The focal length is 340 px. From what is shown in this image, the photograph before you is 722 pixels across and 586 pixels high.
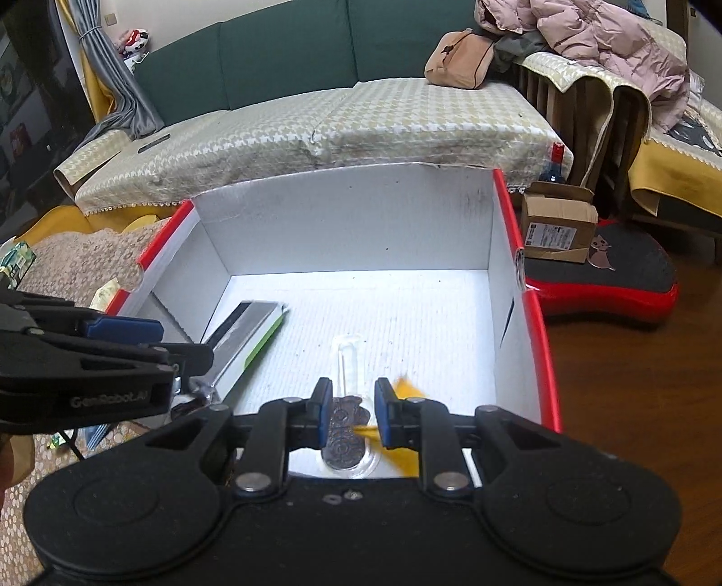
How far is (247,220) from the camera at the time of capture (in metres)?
0.293

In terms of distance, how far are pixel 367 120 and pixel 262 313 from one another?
72.0cm

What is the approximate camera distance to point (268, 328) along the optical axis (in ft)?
0.891

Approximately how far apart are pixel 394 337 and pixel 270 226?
0.149 metres

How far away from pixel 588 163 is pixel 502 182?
0.808 metres

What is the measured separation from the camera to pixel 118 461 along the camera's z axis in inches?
2.09

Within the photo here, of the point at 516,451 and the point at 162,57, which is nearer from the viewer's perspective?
the point at 516,451

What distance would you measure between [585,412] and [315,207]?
2.372ft

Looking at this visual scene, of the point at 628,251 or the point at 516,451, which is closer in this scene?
the point at 516,451

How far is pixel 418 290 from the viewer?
0.292 m

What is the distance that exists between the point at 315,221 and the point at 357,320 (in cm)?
9.3

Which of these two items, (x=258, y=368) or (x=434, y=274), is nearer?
(x=258, y=368)

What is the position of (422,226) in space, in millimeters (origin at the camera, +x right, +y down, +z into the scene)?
(56, -68, 271)

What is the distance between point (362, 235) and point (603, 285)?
716 mm

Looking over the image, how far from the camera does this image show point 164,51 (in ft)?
3.720

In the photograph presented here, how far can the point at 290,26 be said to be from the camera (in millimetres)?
1023

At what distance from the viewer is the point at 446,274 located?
0.977ft

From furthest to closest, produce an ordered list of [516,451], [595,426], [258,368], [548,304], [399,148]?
[399,148] → [548,304] → [595,426] → [258,368] → [516,451]

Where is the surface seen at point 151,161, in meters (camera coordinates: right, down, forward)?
(-0.752, -0.542, 0.991)

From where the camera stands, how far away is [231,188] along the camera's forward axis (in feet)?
0.885

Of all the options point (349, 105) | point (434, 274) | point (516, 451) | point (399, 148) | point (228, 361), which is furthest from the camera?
point (349, 105)

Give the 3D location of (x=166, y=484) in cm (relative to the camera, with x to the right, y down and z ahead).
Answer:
(-3.6, 3.3, 5.0)

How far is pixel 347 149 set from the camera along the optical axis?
0.807 metres
